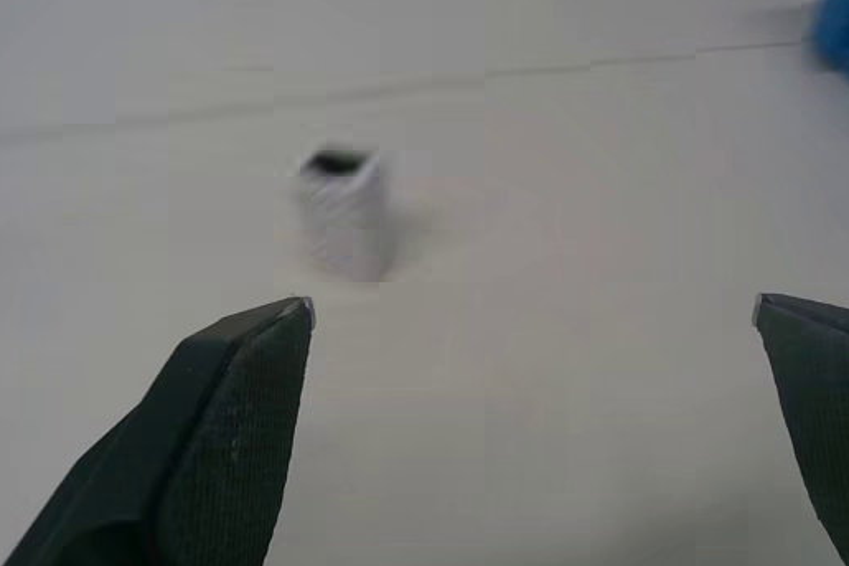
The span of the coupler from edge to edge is 22mm.
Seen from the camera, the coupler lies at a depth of 165mm.
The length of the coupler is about 37mm.
